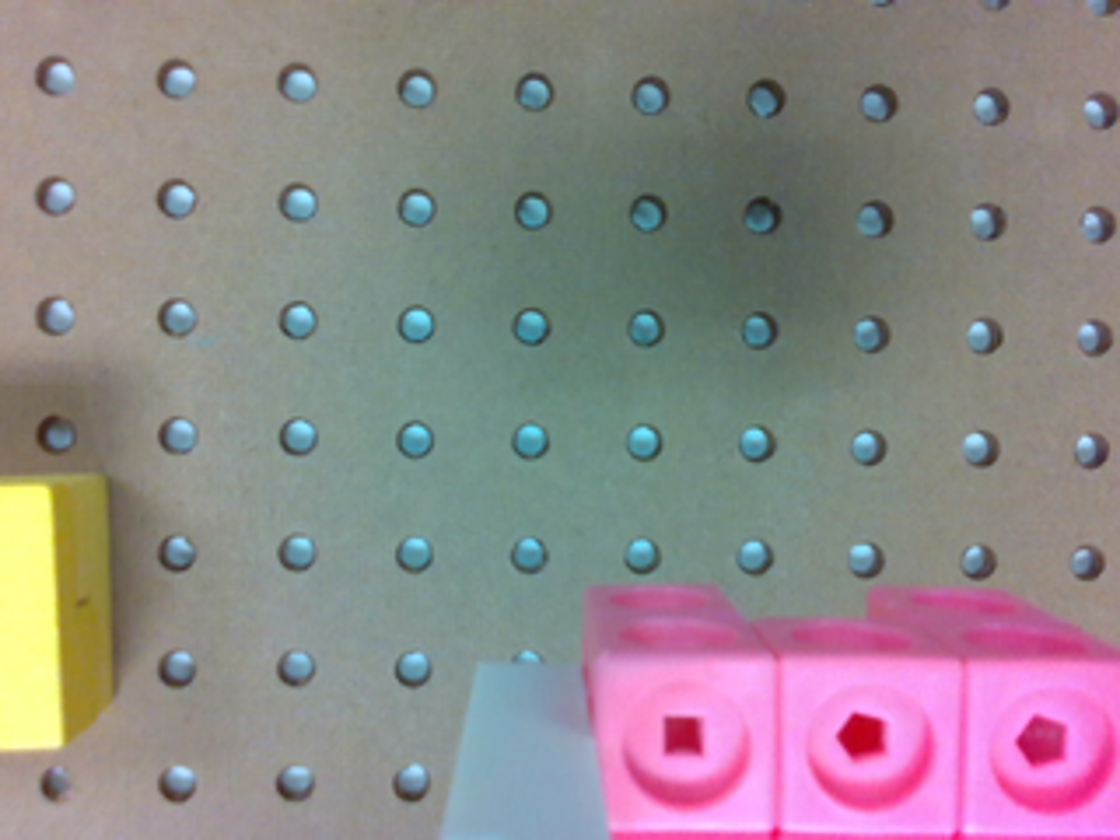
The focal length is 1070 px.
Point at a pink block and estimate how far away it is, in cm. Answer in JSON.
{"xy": [869, 691], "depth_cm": 11.3}
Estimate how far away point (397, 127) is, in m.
0.233
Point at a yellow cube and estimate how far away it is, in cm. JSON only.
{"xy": [57, 586], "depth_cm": 20.6}
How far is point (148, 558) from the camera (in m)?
0.234
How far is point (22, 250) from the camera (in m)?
0.230
